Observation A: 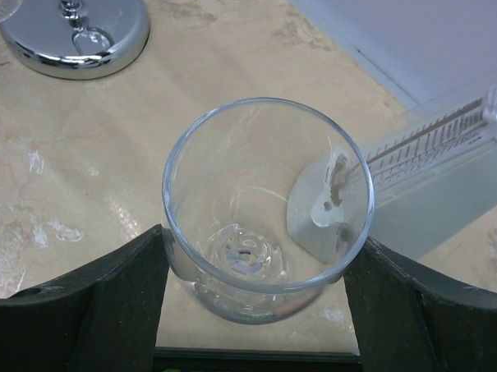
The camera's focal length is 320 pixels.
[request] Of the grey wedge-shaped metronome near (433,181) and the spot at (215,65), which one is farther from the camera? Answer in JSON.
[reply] {"result": "spot at (215,65)"}
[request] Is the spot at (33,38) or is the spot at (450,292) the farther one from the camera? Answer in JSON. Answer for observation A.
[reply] {"result": "spot at (33,38)"}
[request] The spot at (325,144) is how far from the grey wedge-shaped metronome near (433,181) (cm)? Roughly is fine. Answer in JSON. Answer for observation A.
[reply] {"result_cm": 8}
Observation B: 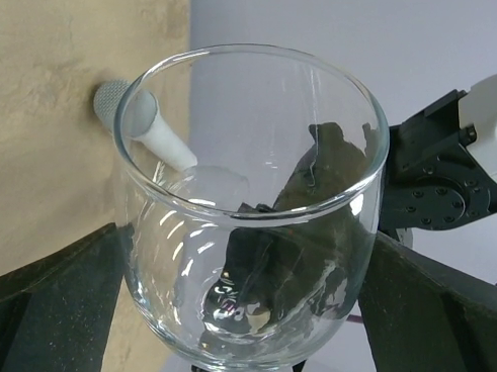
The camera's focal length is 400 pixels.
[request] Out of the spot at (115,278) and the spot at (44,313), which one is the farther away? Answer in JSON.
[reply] {"result": "spot at (115,278)"}
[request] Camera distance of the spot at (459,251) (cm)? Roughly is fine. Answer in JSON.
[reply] {"result_cm": 56}
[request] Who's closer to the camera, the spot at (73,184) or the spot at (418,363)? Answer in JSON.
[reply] {"result": "spot at (418,363)"}
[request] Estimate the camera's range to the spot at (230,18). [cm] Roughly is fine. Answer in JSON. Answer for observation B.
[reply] {"result_cm": 51}
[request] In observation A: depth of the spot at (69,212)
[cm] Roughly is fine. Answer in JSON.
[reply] {"result_cm": 29}
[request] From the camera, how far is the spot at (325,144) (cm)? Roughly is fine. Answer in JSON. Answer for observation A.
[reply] {"result_cm": 14}
